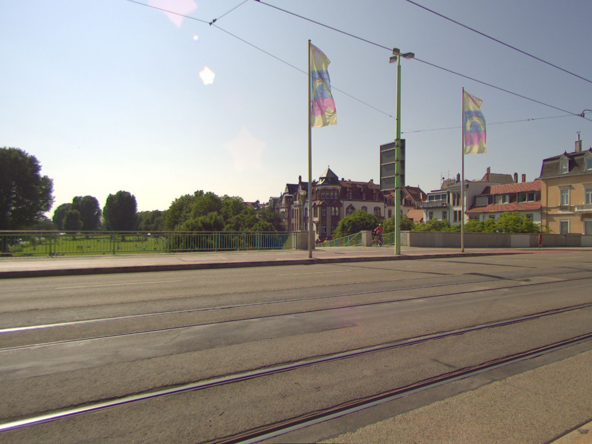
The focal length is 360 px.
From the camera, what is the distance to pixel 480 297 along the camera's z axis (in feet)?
23.7

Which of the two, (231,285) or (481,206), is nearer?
(231,285)

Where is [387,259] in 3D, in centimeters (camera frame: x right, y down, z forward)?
(423, 168, 1665)

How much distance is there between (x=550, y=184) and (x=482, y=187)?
45.7ft

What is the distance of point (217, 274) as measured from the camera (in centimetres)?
1140

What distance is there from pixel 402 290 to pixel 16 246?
53.0ft

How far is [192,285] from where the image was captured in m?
9.11

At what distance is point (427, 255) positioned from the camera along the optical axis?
1945 centimetres

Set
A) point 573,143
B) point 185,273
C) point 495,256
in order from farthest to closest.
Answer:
point 573,143
point 495,256
point 185,273

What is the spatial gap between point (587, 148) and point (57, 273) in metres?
52.4

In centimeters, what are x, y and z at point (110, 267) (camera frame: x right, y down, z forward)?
(-629, 150, 1264)

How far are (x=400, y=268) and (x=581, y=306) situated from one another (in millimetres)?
6644

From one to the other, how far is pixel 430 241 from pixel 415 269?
15.7 meters

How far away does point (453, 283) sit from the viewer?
906 cm

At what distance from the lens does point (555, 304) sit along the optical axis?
663cm

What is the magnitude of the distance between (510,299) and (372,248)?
14.3 m

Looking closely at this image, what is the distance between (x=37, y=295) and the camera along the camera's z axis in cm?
777

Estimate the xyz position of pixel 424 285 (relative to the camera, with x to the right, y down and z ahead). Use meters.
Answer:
(3.10, 1.47, 8.67)

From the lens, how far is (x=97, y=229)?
1706 cm

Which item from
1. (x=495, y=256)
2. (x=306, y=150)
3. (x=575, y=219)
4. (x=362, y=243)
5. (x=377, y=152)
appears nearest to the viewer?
(x=306, y=150)

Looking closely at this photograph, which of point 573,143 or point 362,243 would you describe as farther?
point 573,143

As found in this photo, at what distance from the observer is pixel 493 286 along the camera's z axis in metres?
8.56

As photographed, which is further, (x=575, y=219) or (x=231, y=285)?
(x=575, y=219)
